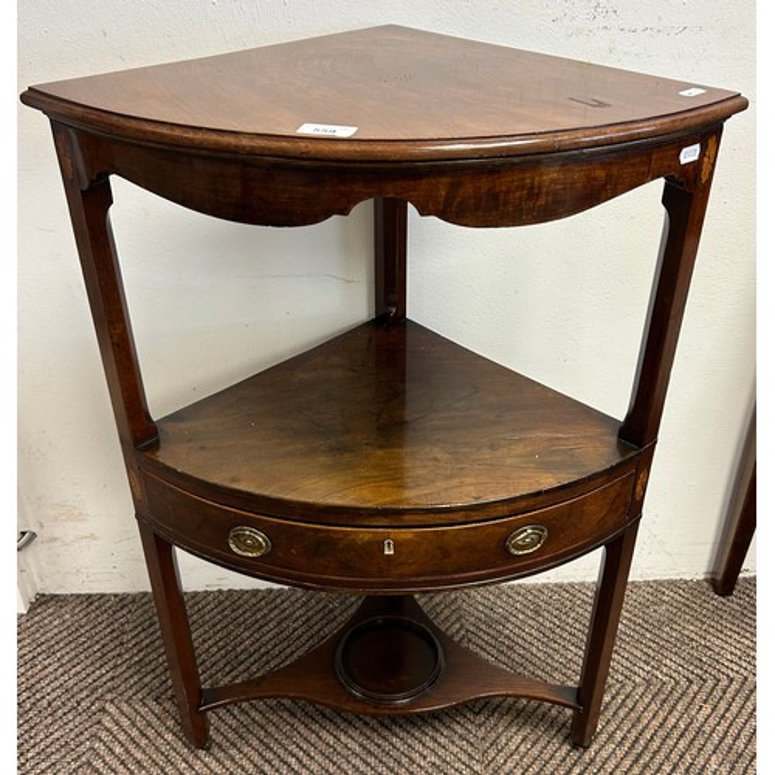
Would a ruler show the wooden leg at pixel (175,634) as wider than 0.3 feet? nope
Whats the length of the wooden table top Probably 2 feet.
Which is bigger, the drawer front or the small white sticker at pixel (327,130)? The drawer front, I'd say.
The lower shelf vs the wooden table top, which is nearer the lens? The wooden table top sits closer.
Need to know the nearer one: the drawer front or the small white sticker at pixel (327,130). Should be the small white sticker.
